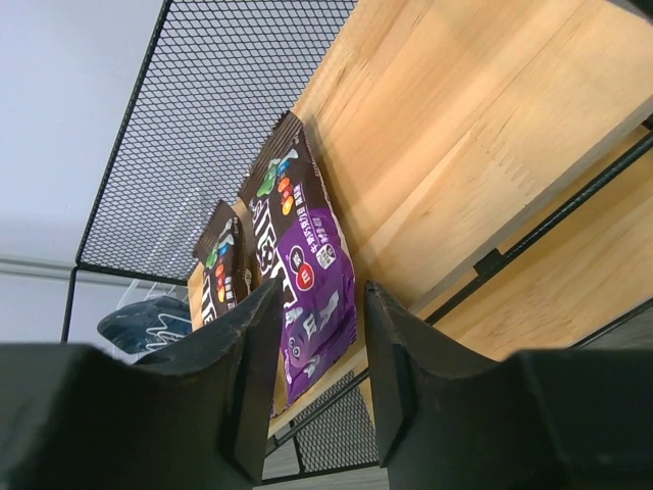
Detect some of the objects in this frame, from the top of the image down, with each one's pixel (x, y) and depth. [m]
- wooden shelf: [439, 131], 0.145 m
- purple candy bag: [299, 239], 0.170 m
- dark blue bag: [143, 327], 0.640 m

